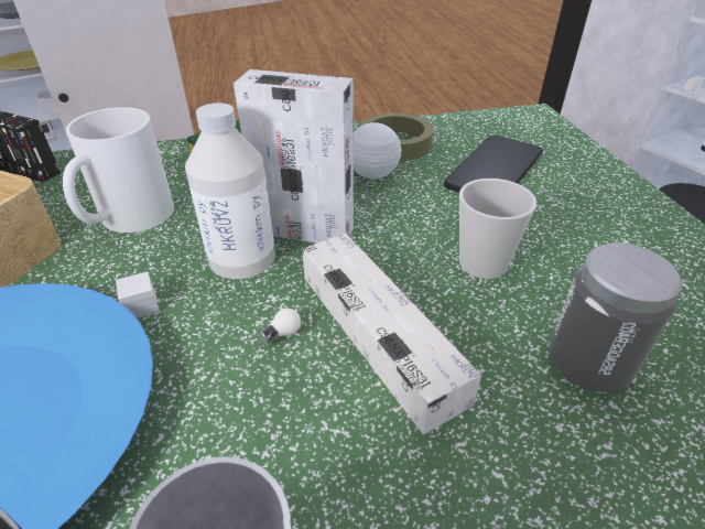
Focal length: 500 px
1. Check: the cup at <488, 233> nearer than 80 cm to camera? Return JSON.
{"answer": true}
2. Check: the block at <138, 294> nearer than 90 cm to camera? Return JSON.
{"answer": true}
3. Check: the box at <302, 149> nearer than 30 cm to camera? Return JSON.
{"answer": false}
